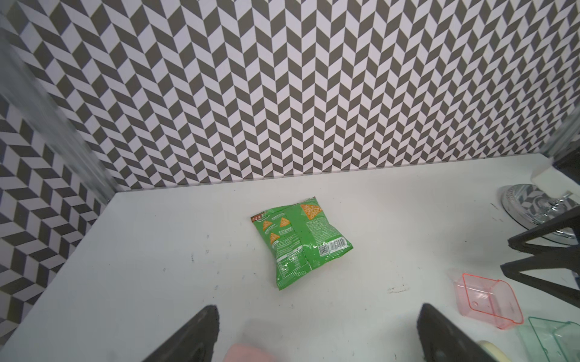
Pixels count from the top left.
Estimate depth: the spot at (301, 127).
445 millimetres

Estimate depth: the spot at (239, 69).
361 millimetres

Estimate depth: the spot at (542, 48).
420 millimetres

Estimate depth: the spot at (92, 341).
260 millimetres

Estimate depth: the spot at (212, 234).
379 millimetres

Estimate depth: the spot at (316, 202).
401 millimetres

How far does the spot at (222, 170) lie from the point of view of this shot?
478 millimetres

